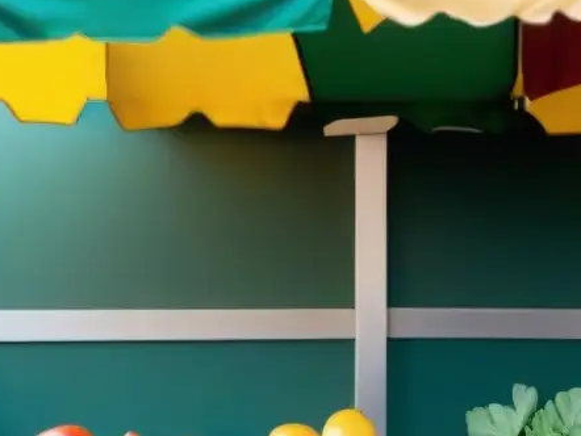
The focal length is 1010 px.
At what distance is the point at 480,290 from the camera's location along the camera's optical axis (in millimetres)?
5105

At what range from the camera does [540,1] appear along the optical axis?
89.8 inches

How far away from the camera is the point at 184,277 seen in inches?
203

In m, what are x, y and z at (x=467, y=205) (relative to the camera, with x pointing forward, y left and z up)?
(5.13, -0.90, 0.06)

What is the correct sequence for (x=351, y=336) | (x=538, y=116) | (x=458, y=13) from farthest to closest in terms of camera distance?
(x=351, y=336) > (x=538, y=116) > (x=458, y=13)

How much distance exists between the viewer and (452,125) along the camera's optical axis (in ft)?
14.3

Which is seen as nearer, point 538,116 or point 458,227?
point 538,116

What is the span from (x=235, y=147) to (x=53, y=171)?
926 millimetres

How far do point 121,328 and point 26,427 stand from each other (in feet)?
2.28

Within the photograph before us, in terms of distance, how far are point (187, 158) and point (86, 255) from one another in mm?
707

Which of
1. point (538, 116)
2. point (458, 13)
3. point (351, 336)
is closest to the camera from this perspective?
point (458, 13)

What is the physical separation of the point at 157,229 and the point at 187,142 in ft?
1.52

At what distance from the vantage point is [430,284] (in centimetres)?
511

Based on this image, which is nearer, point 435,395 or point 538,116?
point 538,116

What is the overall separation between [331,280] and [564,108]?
1.55m

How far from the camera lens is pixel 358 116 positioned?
4.60m

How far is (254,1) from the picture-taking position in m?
2.31

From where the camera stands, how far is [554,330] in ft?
16.6

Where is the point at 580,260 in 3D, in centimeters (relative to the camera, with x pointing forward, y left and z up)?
(510, -148, -22)

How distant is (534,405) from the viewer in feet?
9.61

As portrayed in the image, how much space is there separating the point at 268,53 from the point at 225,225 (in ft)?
3.75

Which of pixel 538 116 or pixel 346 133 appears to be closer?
pixel 538 116

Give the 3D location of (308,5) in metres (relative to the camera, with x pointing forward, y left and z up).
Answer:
(2.30, -0.04, 0.48)
